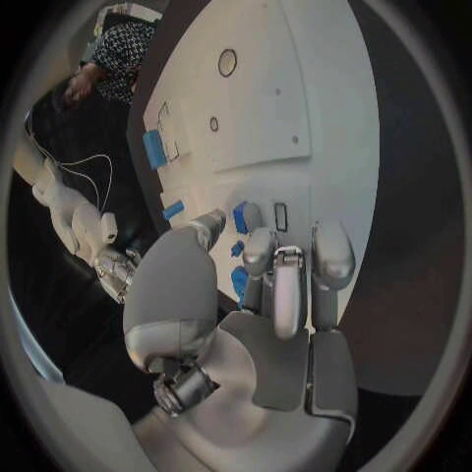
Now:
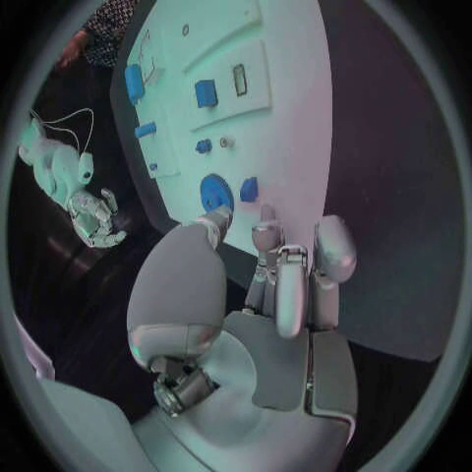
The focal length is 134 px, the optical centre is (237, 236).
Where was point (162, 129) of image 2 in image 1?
[191, 212]
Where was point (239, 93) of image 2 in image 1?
[279, 229]
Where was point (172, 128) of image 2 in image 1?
hidden
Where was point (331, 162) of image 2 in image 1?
[351, 293]
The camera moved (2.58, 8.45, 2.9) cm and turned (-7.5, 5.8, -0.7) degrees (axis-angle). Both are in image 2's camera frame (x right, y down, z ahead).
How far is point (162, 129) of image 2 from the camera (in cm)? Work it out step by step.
In image 1: (191, 212)
Lens distortion: too large to triangulate
Depth by eye ≈ 18.1 cm
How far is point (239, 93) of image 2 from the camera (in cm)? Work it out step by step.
In image 1: (279, 229)
Lens distortion: small
Without the rotation = (279, 229) rotated by (7.5, -5.8, 0.7) degrees = (265, 212)
Disparity in y = 212 - 93 = 119 px
Pixels from centre = 212 - 236 = -24 px
Depth = (focal length × move down - pixels from centre × move ahead) / disparity = (134 × 8.45 - (-24) × 2.9) / 119 = (1132.3 - (-69.6)) / 119 = 1201.9 / 119 = 10.1 cm
